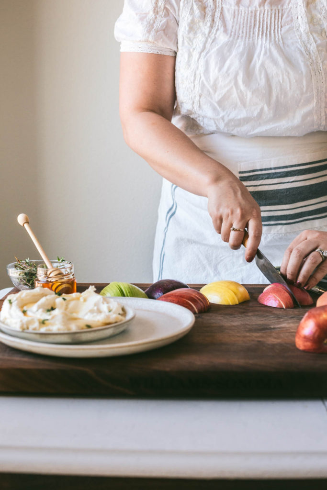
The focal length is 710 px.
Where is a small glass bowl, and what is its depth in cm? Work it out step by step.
Position in the image: (27, 273)
Endpoints: (11, 279), (65, 262)
Apparent size = √((65 - 11)² + (279 - 262)²) = 57 px
True size ≈ 9.8 cm
Depth = focal length · true size / apparent size = 710 · 9.8 / 57 = 122.1 cm
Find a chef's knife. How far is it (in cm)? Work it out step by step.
Position in the image: (269, 270)
Endpoints: (244, 232), (300, 307)
Apparent size = √((300 - 244)² + (307 - 232)²) = 94 px
True size ≈ 15.3 cm
Depth = focal length · true size / apparent size = 710 · 15.3 / 94 = 115.6 cm
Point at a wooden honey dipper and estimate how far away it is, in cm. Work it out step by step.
Position in the image: (38, 245)
Endpoints: (19, 215), (56, 275)
Apparent size = √((56 - 19)² + (275 - 215)²) = 70 px
True size ≈ 11.3 cm
Depth = focal length · true size / apparent size = 710 · 11.3 / 70 = 114.6 cm
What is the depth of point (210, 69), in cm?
129.5
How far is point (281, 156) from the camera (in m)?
1.352
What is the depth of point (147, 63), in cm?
129.1
